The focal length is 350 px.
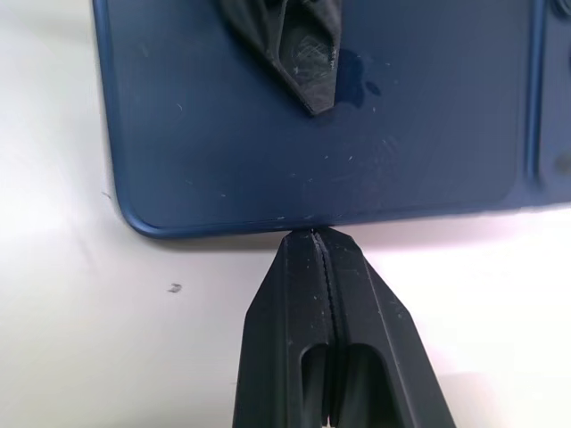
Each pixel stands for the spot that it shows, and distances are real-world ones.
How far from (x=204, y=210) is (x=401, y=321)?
0.171 ft

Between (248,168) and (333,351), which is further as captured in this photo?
(248,168)

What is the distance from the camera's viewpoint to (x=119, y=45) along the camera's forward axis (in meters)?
0.08

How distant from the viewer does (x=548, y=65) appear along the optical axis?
4.22 inches

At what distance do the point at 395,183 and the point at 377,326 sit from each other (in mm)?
49

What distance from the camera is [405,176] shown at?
9.8 centimetres

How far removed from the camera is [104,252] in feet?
0.33

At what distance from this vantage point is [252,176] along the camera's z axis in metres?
0.09

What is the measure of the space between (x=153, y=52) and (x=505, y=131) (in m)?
0.10

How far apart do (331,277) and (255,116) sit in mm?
45

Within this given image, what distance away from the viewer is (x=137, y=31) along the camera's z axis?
0.09 m

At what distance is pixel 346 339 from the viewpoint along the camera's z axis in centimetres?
5.9

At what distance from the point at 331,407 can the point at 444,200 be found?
2.67 inches

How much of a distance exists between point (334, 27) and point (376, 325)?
70 millimetres

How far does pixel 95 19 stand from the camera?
0.273ft

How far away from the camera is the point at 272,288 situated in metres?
0.07

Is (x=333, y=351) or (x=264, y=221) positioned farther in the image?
(x=264, y=221)

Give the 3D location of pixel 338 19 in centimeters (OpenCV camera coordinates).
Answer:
(1.4, -4.8, 8.7)

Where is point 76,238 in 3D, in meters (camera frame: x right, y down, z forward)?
(-0.059, 0.007, 0.101)

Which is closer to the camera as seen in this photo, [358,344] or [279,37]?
[358,344]

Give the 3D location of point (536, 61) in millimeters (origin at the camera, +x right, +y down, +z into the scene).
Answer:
(78, -47, 107)
